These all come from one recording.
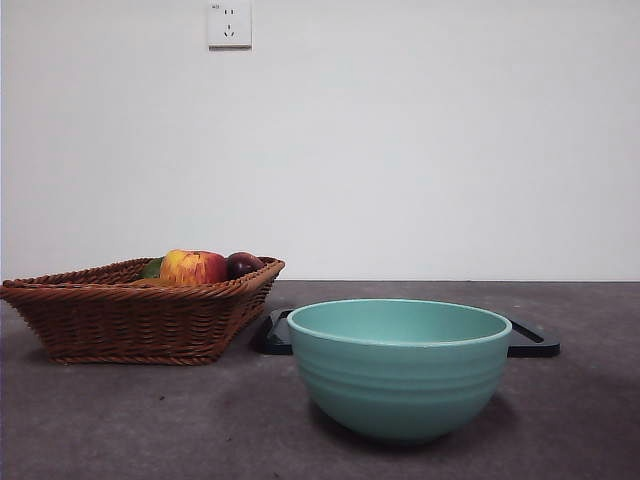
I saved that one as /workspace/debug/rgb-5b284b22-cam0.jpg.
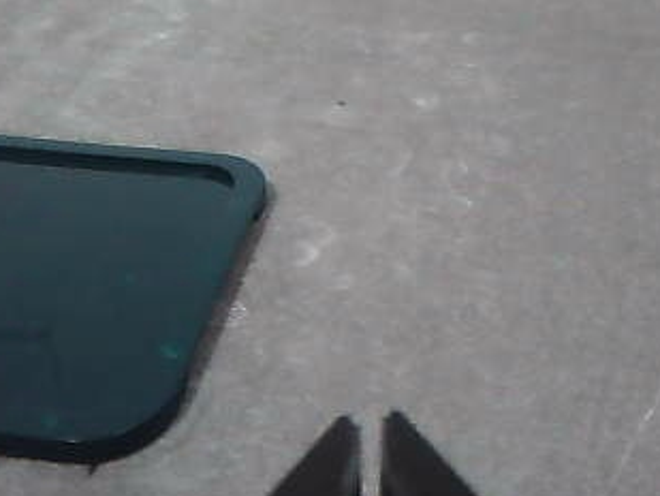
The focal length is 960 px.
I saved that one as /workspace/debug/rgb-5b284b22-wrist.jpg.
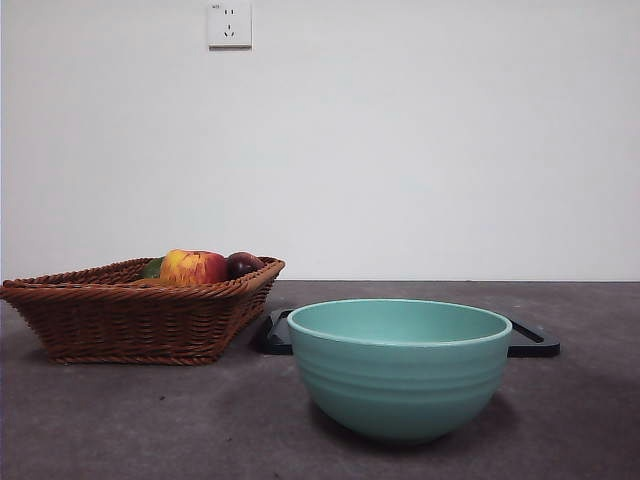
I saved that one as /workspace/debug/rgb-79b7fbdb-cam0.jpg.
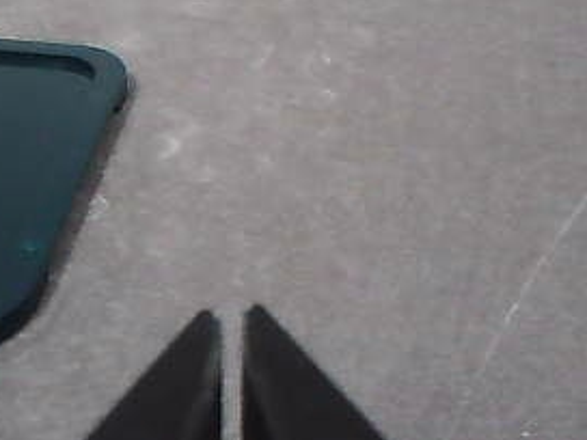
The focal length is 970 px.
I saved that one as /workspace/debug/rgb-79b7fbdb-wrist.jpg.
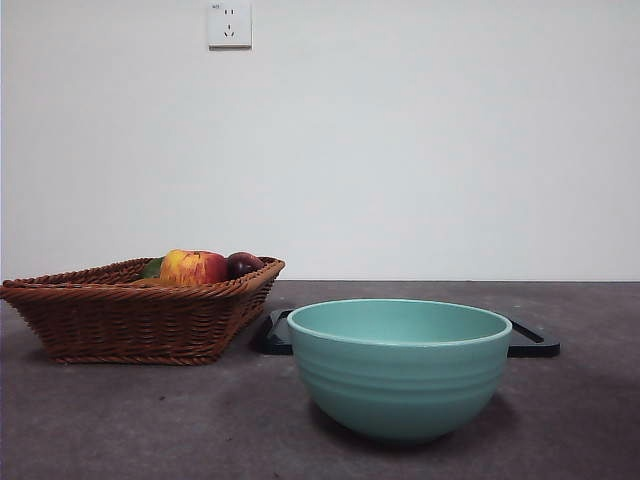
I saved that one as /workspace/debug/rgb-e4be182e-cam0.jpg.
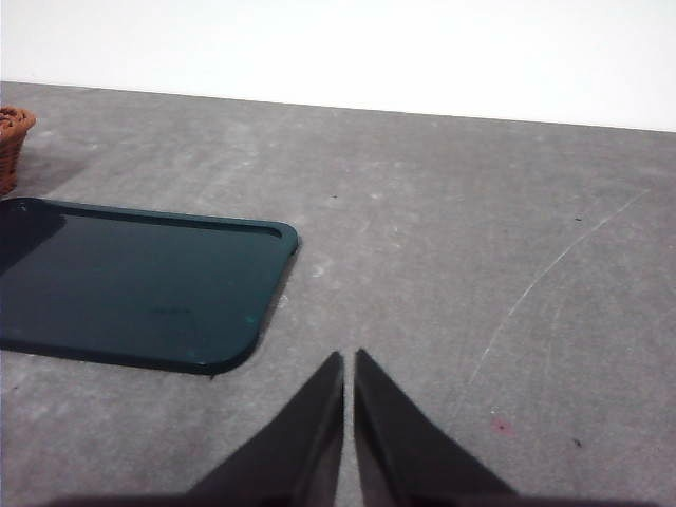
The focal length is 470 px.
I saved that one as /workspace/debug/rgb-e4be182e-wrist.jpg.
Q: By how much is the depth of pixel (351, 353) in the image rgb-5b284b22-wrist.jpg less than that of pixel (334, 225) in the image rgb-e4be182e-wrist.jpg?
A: 0.102 meters
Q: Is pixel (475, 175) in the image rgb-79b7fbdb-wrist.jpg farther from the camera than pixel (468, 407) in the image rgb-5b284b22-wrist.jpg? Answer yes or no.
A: yes
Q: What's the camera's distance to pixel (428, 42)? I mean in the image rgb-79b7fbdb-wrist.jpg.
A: about 0.428 meters
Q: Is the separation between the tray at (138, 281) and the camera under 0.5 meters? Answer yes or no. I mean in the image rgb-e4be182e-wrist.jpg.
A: yes
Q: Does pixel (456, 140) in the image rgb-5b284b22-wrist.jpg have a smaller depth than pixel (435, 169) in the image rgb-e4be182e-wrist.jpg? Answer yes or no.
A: yes
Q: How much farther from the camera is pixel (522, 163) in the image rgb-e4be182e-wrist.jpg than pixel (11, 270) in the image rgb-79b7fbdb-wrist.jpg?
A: 0.257 meters
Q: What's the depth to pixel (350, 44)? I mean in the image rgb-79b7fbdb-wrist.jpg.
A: about 0.424 meters
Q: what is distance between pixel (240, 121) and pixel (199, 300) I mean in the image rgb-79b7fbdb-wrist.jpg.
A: about 0.098 meters
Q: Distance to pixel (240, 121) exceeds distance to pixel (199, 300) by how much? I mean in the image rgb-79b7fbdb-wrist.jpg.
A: about 0.076 meters
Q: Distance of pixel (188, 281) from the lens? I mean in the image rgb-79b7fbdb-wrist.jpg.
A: about 0.302 meters
